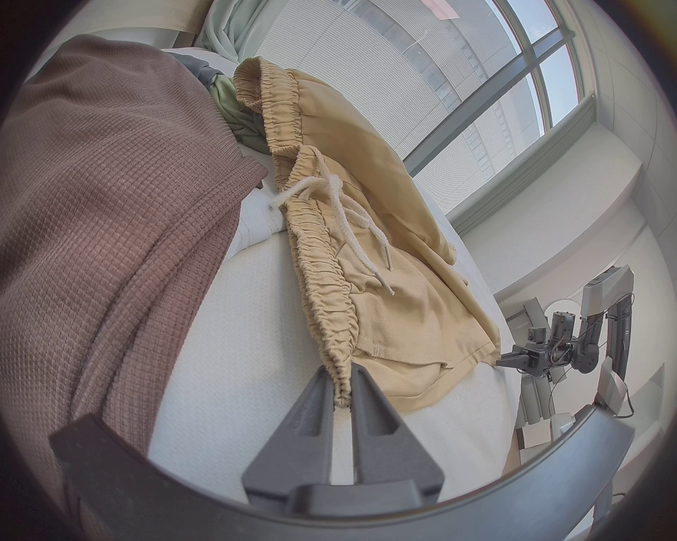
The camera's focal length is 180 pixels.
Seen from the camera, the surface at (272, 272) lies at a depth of 9.8 cm.
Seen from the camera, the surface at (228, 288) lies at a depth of 7.8 cm.
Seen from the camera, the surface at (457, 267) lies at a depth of 42.1 cm.
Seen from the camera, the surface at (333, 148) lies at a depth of 14.1 cm.
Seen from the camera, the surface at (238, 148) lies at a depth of 9.6 cm.
